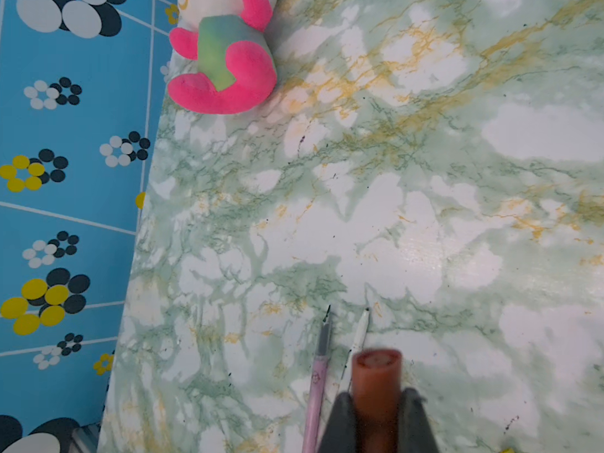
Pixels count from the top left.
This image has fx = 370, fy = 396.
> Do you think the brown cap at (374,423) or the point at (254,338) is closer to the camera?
brown cap at (374,423)
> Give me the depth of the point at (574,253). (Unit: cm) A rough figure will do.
20
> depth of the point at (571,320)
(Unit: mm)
199
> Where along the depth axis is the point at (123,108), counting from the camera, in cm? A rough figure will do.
65
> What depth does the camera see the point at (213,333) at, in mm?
451
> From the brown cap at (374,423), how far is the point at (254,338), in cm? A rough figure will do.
33
